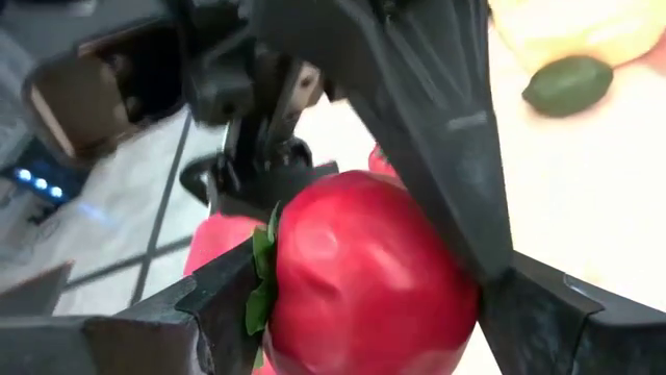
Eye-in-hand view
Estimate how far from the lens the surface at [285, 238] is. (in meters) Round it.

Approximately 0.08 meters.

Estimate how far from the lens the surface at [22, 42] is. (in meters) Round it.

Approximately 0.08 meters.

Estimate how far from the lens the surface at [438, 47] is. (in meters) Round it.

Approximately 0.08 meters.

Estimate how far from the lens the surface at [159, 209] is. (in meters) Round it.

Approximately 2.10 meters.

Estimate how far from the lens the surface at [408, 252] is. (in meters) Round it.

Approximately 0.08 meters.

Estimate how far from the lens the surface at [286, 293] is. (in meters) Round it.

Approximately 0.08 meters.

